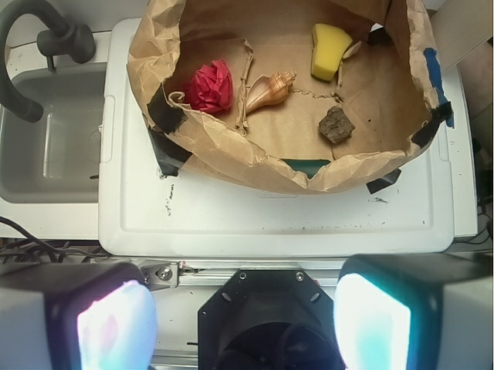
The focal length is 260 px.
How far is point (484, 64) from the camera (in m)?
0.264
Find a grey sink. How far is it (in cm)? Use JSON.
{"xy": [46, 146], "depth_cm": 36.3}
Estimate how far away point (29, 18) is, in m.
0.310
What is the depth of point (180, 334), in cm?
29.1
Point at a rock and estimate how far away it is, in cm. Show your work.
Location: (336, 125)
Edge pixels: (326, 116), (348, 138)
Span in the image = sqrt((348 - 326)**2 + (138 - 116)**2) = 31 px
Actual span ~ 3.5 cm
Distance = focal length * actual span / span in the image = 260 * 3.5 / 31 = 29.4 cm
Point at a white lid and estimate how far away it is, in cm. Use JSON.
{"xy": [270, 224], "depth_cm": 29.0}
